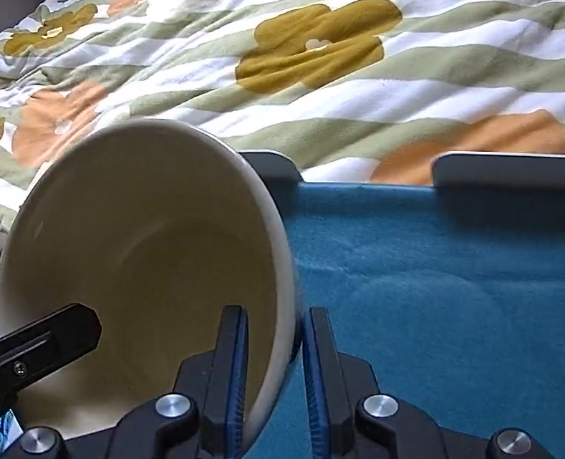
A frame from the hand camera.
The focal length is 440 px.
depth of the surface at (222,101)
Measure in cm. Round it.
69 cm
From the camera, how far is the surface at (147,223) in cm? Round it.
16 cm
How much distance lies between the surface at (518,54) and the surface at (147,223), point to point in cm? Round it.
58 cm
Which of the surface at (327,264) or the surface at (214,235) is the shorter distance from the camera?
The surface at (214,235)
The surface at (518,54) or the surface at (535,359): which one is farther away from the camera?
The surface at (518,54)
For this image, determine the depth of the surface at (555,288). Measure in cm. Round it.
23 cm
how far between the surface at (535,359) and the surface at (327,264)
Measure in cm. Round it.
15 cm
